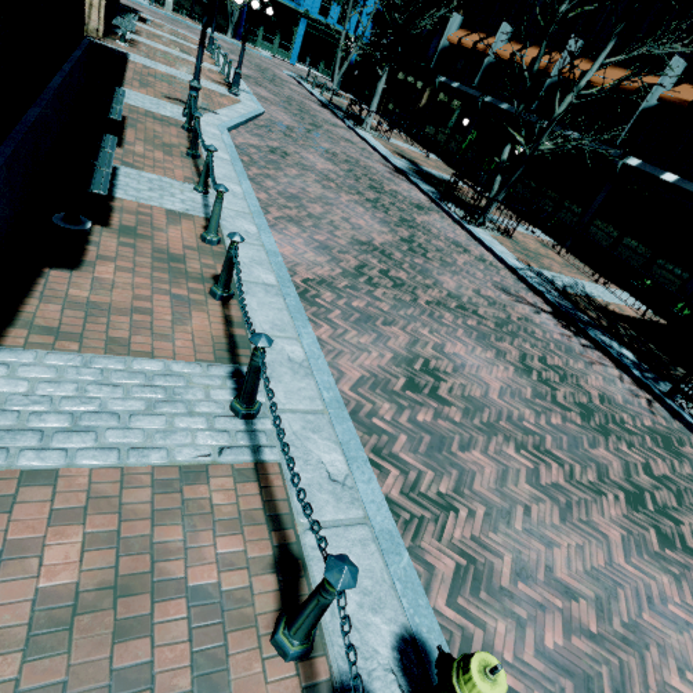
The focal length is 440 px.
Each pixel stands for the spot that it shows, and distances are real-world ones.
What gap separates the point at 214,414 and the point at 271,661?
6.66 feet

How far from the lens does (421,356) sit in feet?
21.7

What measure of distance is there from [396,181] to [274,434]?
14393mm

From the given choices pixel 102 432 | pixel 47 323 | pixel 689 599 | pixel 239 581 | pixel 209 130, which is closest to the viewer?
pixel 239 581

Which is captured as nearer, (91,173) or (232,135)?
(91,173)

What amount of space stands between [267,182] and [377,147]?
11.6 m

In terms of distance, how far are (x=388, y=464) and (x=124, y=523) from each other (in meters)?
2.48

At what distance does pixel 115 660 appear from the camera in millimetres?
2407

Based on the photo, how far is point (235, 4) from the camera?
37533 mm

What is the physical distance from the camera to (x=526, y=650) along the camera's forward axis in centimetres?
344

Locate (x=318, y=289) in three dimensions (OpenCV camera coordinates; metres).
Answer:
(-0.44, -0.92, 7.13)

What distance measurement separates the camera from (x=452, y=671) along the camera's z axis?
253 cm

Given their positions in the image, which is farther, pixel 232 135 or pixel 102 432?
pixel 232 135

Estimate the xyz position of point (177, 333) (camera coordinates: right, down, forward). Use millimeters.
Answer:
(-1813, -138, 4789)

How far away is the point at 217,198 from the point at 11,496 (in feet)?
15.3

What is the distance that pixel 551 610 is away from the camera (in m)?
3.83

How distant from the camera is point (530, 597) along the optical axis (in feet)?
12.7

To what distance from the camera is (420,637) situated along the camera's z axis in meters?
3.07

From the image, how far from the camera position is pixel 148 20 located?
2589 cm

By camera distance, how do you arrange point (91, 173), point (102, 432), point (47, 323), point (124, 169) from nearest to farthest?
point (102, 432)
point (47, 323)
point (91, 173)
point (124, 169)

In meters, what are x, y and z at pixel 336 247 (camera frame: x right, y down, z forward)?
(-0.19, -1.96, 8.86)

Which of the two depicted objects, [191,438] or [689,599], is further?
[689,599]

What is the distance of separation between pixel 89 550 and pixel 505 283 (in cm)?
1062
